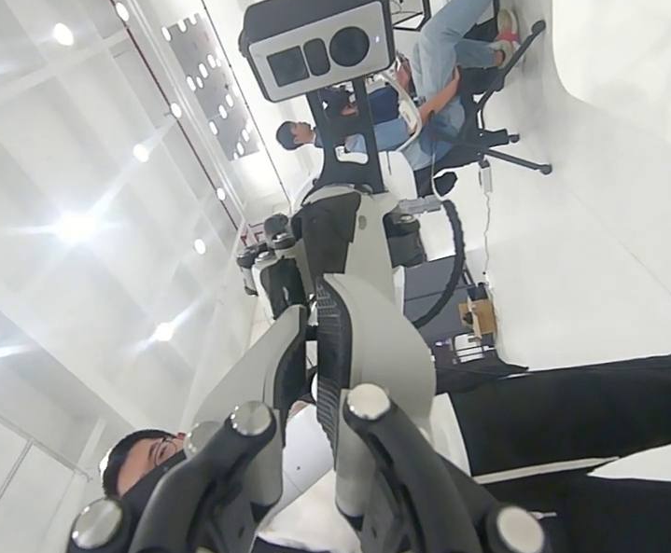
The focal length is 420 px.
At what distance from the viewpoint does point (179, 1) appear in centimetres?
606.7

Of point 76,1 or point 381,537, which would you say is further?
point 76,1

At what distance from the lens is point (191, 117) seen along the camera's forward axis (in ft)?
21.591

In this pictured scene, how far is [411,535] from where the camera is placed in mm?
67

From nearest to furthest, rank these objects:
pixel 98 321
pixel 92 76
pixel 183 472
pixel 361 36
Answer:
pixel 183 472, pixel 361 36, pixel 98 321, pixel 92 76

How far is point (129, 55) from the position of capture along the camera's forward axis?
19.905 ft

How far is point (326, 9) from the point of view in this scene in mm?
187

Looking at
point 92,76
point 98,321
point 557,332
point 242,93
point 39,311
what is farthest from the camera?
point 242,93

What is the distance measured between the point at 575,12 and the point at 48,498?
526.2 centimetres

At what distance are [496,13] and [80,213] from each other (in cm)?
454.8

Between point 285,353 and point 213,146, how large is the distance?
24.018 feet

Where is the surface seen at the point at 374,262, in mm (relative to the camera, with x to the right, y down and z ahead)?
(14, -5, 163)

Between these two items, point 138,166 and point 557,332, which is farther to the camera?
point 138,166

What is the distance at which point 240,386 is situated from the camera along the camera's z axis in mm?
95

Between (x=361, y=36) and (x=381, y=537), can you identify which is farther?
(x=361, y=36)

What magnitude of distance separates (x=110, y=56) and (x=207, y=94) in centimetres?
138.5

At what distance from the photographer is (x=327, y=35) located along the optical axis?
7.53 inches

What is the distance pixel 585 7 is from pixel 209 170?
278.89 inches

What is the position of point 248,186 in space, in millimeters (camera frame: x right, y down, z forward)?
(-1511, -1495, 7116)

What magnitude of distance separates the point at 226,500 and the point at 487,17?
2744 mm

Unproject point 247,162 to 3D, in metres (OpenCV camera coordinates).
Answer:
(-1.488, -1.859, 6.949)

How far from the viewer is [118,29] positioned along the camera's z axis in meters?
5.988

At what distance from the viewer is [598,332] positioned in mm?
2214
